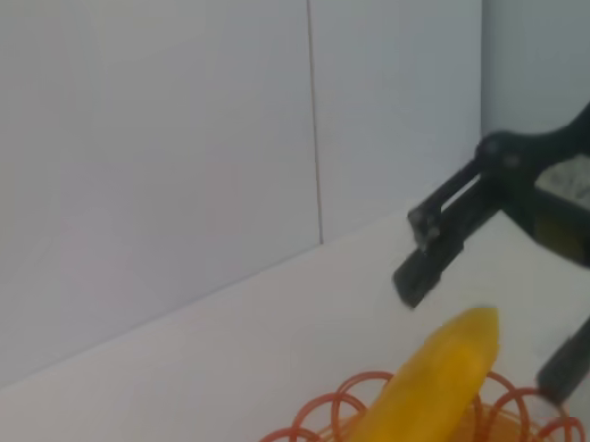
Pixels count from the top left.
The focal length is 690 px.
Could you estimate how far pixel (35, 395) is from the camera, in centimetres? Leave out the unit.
45.2
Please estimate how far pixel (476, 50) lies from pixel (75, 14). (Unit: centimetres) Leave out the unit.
58.0
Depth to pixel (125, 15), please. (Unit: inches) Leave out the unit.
19.0
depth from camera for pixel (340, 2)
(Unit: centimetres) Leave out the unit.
66.5
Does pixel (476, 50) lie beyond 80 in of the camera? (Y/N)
N
